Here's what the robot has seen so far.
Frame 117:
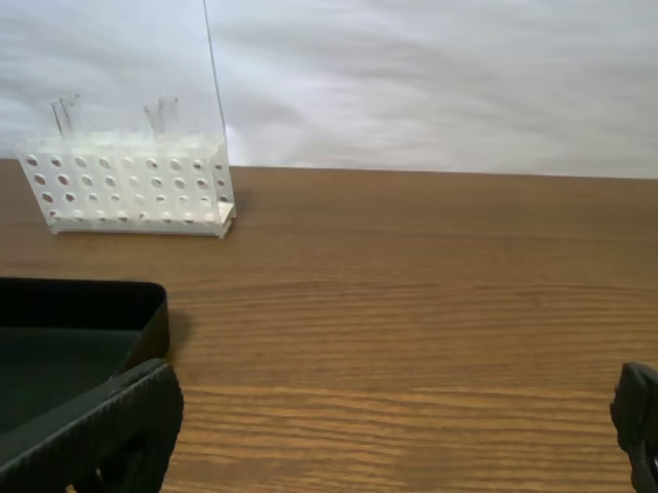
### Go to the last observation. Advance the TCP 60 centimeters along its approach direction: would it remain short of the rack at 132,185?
nope

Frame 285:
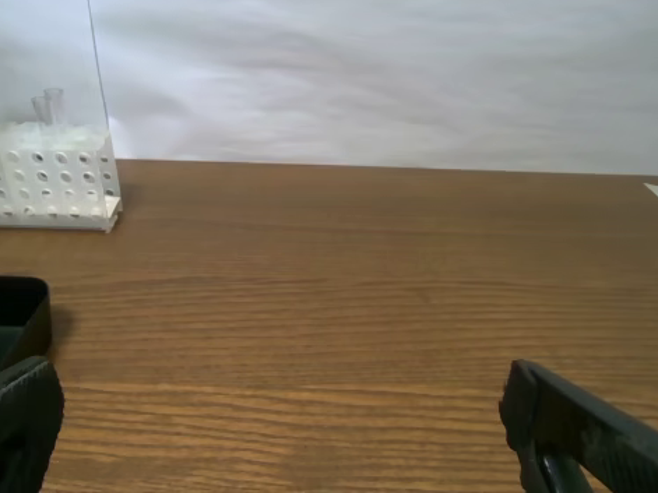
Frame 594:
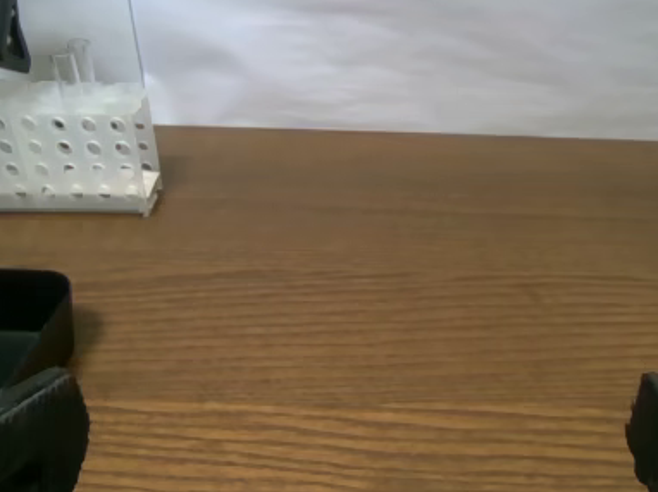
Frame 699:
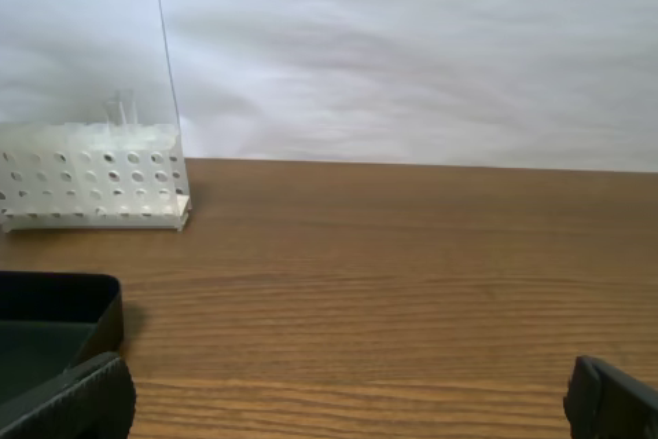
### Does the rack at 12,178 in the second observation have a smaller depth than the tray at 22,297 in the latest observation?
nope

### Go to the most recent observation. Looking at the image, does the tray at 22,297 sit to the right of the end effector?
nope

